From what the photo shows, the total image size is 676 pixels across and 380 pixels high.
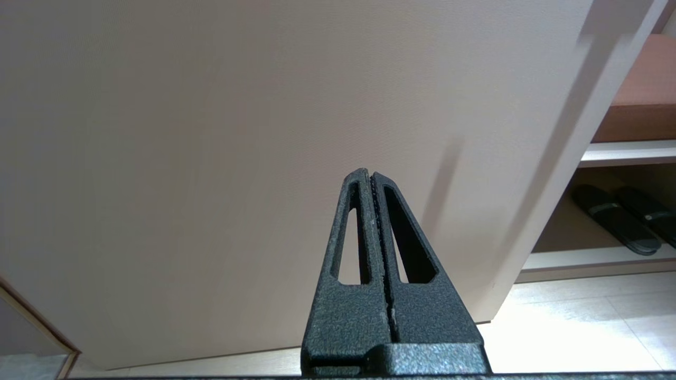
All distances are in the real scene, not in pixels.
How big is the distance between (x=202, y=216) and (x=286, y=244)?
14.3 cm

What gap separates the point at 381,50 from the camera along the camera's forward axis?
1.287 ft

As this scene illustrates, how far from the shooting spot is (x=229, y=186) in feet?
1.602

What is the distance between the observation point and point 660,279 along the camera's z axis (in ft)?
3.172

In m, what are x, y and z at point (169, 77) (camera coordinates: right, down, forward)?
(-0.189, -0.132, 0.383)

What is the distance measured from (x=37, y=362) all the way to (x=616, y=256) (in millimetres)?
1473

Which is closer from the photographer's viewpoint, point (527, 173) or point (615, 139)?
point (527, 173)

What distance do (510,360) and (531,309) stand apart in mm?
167

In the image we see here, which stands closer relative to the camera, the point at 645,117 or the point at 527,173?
the point at 527,173

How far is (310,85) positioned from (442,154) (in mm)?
218

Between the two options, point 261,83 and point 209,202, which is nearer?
point 261,83

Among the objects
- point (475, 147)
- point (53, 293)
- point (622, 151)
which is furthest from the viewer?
point (622, 151)

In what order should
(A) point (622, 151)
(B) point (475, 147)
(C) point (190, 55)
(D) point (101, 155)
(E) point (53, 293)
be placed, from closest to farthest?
1. (C) point (190, 55)
2. (D) point (101, 155)
3. (B) point (475, 147)
4. (E) point (53, 293)
5. (A) point (622, 151)

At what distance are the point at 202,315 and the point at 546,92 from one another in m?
0.707

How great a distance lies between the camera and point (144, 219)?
51.0 centimetres

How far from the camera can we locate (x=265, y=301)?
67.5cm

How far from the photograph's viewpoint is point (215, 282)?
619 millimetres

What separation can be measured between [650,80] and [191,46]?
904 millimetres

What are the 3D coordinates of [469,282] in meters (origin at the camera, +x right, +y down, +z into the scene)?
(0.281, 0.187, 0.726)

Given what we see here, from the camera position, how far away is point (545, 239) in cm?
98.1

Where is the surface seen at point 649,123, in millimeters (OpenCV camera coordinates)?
(631, -145, 684)

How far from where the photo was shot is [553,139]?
0.507 metres

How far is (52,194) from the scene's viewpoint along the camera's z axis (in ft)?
1.528
